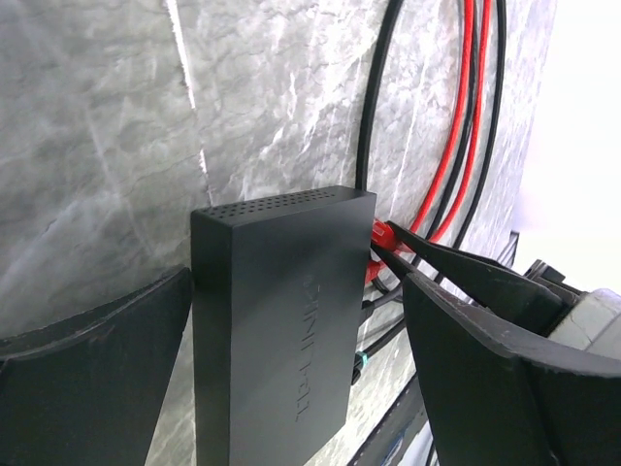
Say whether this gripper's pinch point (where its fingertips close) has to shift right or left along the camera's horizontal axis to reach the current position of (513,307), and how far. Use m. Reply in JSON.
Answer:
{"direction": "right", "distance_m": 0.092}

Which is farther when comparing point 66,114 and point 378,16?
point 378,16

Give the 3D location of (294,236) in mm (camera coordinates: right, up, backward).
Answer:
(-6, 0, -158)

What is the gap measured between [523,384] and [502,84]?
431 millimetres

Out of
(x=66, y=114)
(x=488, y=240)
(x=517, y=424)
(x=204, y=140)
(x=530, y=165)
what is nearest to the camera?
(x=517, y=424)

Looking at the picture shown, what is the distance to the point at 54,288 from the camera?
0.116 metres

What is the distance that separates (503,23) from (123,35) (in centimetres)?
35.9

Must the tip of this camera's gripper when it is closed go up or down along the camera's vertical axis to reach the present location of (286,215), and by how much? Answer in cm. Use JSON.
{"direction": "up", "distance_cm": 2.6}

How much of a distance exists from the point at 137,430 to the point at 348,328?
134 millimetres

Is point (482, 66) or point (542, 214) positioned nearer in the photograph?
point (482, 66)

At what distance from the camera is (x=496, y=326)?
9.2 centimetres

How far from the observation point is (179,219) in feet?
0.472

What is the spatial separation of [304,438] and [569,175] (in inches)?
24.98

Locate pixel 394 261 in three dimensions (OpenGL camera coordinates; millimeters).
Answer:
(51, -16, -228)

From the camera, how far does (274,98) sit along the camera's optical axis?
164 mm

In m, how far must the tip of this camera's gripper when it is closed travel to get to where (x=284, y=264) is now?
0.011

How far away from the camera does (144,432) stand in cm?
11.0

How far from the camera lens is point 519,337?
85mm

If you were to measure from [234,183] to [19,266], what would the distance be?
0.079 m

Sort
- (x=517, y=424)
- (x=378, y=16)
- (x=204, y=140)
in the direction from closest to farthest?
(x=517, y=424) → (x=204, y=140) → (x=378, y=16)

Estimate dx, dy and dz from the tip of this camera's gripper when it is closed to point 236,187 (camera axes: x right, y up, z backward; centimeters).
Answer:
(-2.5, 3.8, -1.2)

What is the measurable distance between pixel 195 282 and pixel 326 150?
0.321ft

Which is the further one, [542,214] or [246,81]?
[542,214]

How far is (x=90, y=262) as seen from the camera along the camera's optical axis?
0.401ft

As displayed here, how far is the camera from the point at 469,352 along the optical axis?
3.40 inches

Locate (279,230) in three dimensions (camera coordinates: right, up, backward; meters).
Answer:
(-0.012, 0.002, -0.150)

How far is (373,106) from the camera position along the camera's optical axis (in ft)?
0.713
